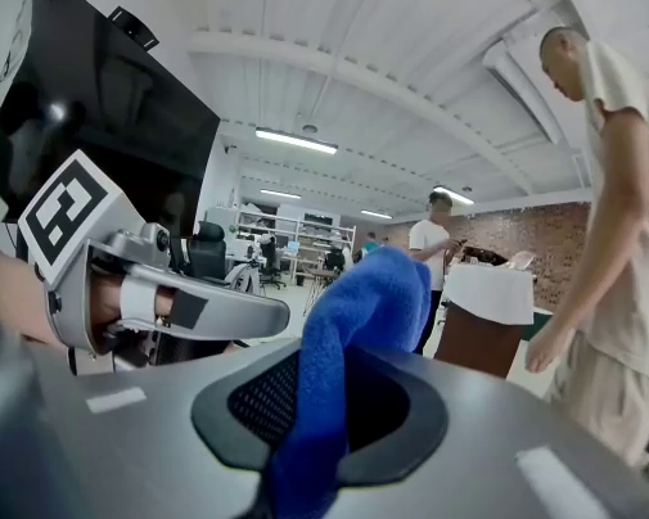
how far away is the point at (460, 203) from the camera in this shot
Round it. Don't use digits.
four hundred twenty-six centimetres
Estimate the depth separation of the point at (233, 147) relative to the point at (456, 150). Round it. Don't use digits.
ninety-six centimetres
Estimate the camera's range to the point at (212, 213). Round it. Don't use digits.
two hundred ninety-eight centimetres
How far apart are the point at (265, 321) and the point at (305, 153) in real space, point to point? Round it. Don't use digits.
three hundred ninety-six centimetres
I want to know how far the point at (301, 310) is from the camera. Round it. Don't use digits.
three hundred nine centimetres
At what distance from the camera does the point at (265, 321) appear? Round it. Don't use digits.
eleven centimetres
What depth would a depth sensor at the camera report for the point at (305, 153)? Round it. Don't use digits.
three hundred forty-five centimetres
